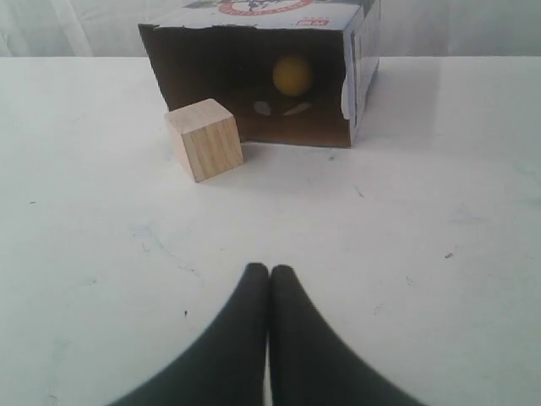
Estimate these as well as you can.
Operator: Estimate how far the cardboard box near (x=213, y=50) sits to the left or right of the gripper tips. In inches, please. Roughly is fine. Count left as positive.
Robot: 2
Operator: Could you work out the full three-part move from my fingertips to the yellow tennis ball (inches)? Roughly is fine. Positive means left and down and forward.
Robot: [-1, -1, 14]
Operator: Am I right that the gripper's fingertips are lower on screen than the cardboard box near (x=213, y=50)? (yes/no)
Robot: Yes.
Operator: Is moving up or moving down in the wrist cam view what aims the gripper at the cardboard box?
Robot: up
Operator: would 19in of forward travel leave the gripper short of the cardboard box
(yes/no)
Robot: No.
